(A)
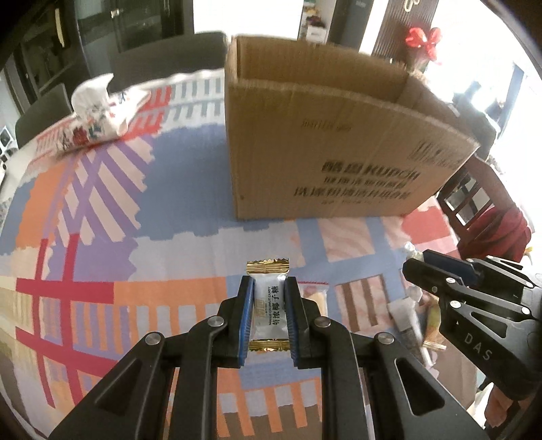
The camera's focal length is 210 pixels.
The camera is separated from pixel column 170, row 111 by 0.31 m.
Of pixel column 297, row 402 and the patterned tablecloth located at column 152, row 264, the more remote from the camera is the patterned tablecloth located at column 152, row 264.
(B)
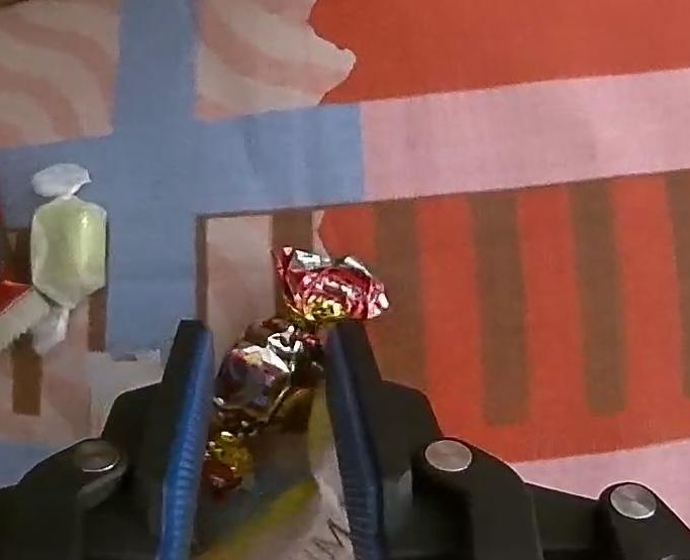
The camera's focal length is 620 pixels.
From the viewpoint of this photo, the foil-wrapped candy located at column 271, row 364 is 0.12 m away.
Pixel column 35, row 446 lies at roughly 0.15 m from the camera.
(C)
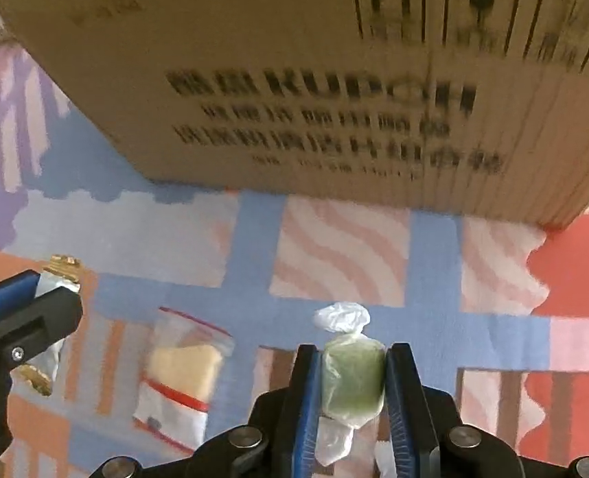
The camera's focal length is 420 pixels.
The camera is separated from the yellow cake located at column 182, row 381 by 0.18 m.
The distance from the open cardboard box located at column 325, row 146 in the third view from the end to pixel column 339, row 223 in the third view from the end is 0.12 m.
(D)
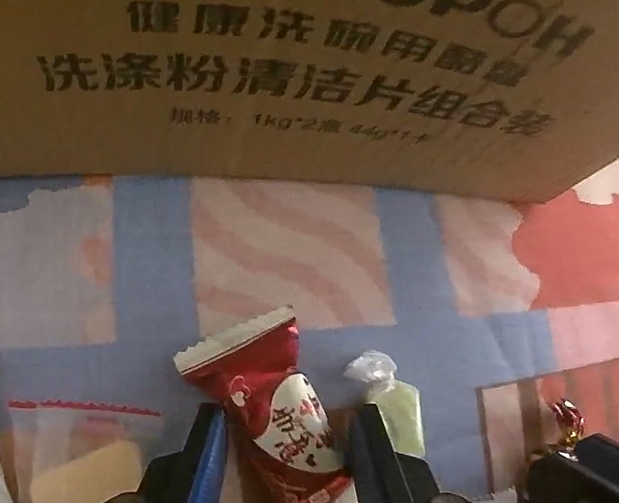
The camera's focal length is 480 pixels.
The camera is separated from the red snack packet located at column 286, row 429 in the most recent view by 0.11 m.
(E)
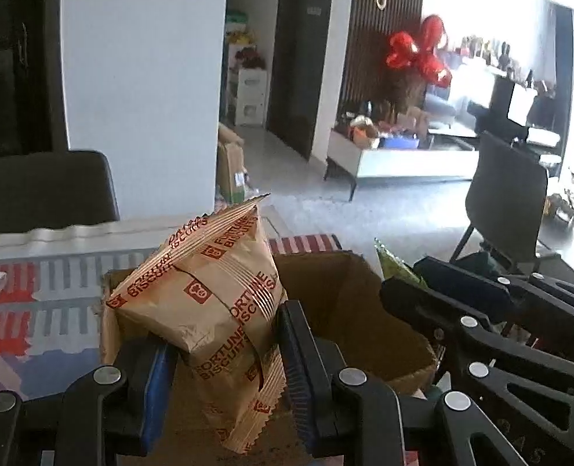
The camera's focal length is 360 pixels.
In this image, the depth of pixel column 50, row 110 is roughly 1.01 m.
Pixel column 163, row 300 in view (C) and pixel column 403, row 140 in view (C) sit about 0.14 m from each other.
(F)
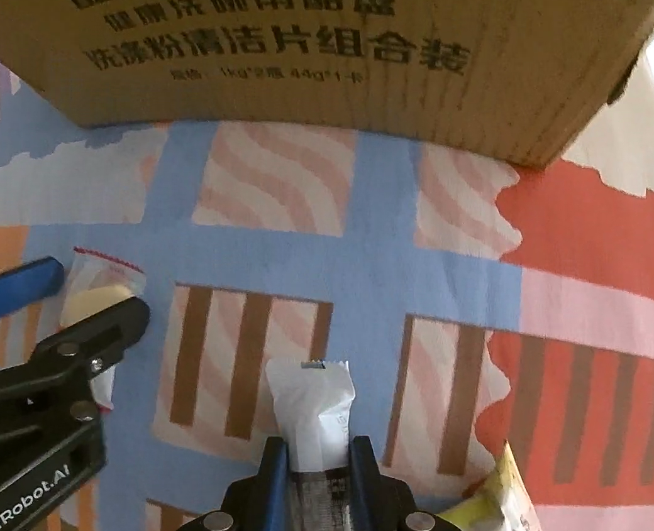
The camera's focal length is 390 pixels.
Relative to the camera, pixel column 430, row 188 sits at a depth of 0.14 m.
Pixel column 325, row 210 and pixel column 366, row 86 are 0.05 m apart.
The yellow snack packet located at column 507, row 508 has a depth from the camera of 0.09 m.
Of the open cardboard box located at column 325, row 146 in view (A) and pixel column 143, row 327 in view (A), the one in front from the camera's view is the open cardboard box located at column 325, row 146 in view (A).
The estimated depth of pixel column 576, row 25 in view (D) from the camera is 0.08 m.
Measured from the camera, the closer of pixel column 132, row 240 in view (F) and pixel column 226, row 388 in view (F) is pixel column 226, row 388 in view (F).
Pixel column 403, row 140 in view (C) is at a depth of 0.14 m.
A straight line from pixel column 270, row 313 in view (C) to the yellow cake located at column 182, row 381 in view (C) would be 0.05 m long.
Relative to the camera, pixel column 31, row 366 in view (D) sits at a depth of 0.12 m.
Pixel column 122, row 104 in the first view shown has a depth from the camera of 0.25 m.
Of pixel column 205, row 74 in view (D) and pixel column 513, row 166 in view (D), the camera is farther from pixel column 513, row 166 in view (D).
